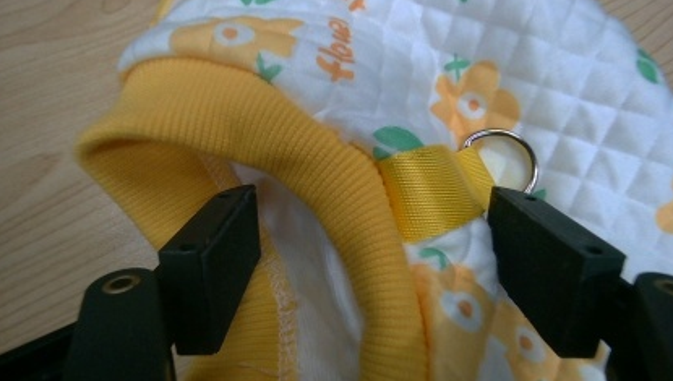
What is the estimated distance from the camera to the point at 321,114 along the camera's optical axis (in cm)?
8.0

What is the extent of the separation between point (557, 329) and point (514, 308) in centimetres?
1.6

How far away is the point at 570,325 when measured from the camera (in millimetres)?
63

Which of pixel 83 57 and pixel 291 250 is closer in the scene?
pixel 291 250

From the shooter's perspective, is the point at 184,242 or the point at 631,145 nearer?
the point at 184,242

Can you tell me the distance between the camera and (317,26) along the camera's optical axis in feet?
0.298

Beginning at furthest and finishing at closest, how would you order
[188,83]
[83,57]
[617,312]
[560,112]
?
[83,57] > [560,112] > [188,83] > [617,312]

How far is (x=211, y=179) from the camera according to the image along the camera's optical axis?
0.090 meters

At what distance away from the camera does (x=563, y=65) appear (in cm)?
9.9

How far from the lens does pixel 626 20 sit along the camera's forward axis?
0.144 m

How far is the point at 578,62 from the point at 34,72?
0.182 m

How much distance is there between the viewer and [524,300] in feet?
0.246

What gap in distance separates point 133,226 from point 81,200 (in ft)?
0.067

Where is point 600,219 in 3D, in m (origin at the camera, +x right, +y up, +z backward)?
(0.071, -0.008, -0.093)

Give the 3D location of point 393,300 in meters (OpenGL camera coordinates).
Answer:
(0.011, -0.021, -0.068)

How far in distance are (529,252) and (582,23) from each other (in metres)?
0.071

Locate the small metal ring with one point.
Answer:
(501, 154)

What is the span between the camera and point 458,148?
4.37 inches
